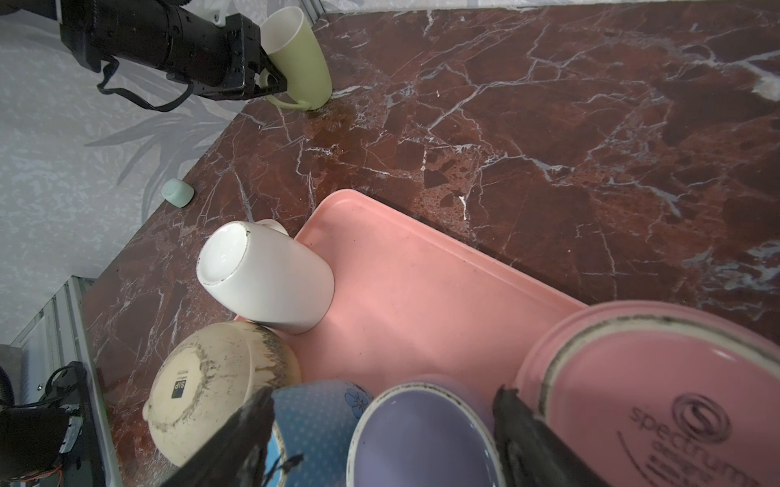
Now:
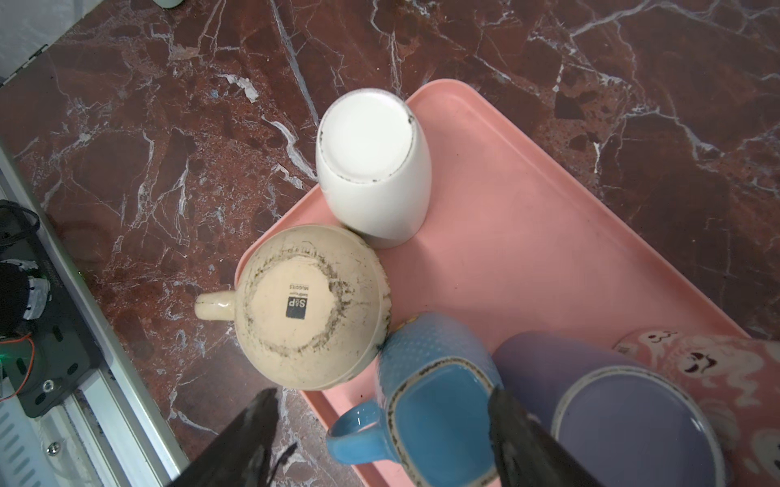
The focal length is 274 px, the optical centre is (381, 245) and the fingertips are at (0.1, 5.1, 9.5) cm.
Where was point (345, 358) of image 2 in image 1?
[212, 427]
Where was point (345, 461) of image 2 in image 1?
out of view
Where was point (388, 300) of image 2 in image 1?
[267, 372]
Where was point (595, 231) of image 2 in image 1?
[472, 268]
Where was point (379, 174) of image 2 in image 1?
[226, 274]
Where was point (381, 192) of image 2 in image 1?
[235, 287]
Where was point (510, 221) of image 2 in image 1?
[399, 281]
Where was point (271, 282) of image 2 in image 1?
[167, 373]
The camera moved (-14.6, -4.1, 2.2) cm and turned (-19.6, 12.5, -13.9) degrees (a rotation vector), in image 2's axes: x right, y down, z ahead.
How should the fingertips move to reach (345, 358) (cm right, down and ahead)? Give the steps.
In image 1: (212, 427)
Lens distortion: small
With the camera's turn undone = (212, 427) rotated by (19.6, -12.5, 13.9) degrees = (116, 282)
Disparity in x = 116 - 345 = -229 px
Pixels from centre = 116 - 381 = -265 px
Depth = (focal length × move right - pixels from centre × move ahead) / disparity = (274 × (-14.6) - (-265) × 2.2) / (-229) = (-4000.4 - (-583)) / (-229) = -3417.4 / (-229) = 14.9 cm
Right of the camera ≈ -1.9 cm
Down from the camera ≈ 5.7 cm
Offset = (right, down, depth) - fingertips = (-1.9, 5.7, 14.9) - (0.1, 5.1, 9.5) = (-2.0, 0.6, 5.4) cm
Is that point where the fingertips would close? no
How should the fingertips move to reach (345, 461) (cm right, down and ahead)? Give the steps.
In image 1: out of view, so can't triangulate
Depth ≈ 15.4 cm
Right of the camera ≈ -2.0 cm
Down from the camera ≈ 11.3 cm
Offset = (right, down, depth) - fingertips = (-2.0, 11.3, 15.4) - (0.1, 5.1, 9.5) = (-2.1, 6.2, 5.9) cm
Is that point where the fingertips would close? no
